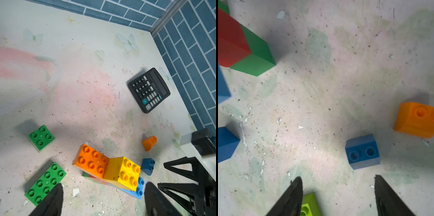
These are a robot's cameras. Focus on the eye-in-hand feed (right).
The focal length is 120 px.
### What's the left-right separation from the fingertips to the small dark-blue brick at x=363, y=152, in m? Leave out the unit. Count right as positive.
+0.026

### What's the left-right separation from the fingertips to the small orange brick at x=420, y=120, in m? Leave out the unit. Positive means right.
+0.076

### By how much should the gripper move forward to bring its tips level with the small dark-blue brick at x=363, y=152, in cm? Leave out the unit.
2.8

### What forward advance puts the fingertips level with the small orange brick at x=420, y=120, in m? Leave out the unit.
0.034

